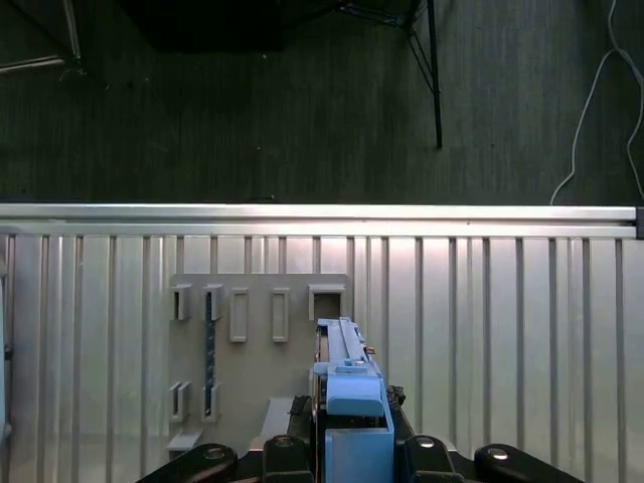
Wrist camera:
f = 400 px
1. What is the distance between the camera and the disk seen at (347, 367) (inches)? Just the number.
6.0
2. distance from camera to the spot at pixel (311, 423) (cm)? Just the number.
13.7
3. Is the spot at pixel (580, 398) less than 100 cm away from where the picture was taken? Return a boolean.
true
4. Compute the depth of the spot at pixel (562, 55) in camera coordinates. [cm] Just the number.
130.0
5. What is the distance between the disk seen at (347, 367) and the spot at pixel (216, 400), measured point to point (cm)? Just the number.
33.2
